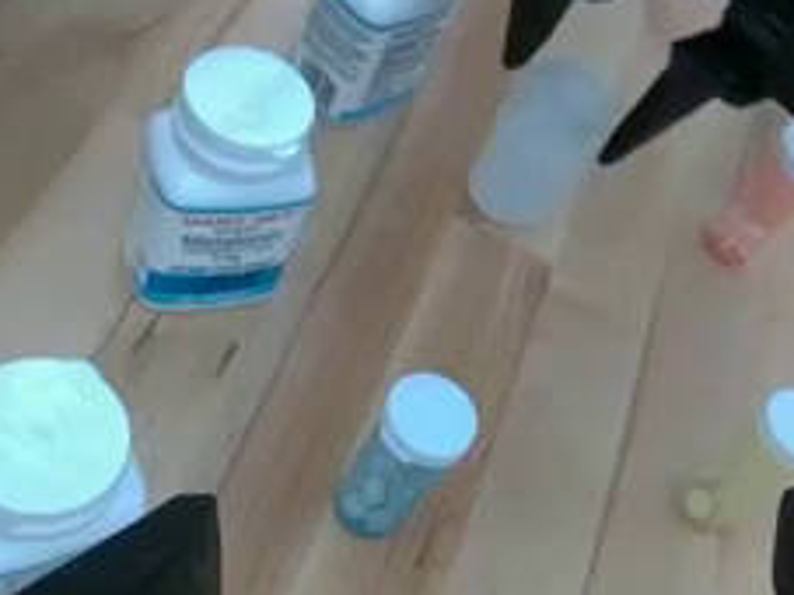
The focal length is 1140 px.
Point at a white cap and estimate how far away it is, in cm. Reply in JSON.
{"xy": [428, 425], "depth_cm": 31.3}
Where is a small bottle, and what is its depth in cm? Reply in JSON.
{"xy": [379, 5], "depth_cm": 40.2}
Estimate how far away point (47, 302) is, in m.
0.366
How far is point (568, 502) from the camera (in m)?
0.391
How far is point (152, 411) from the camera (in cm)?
35.7
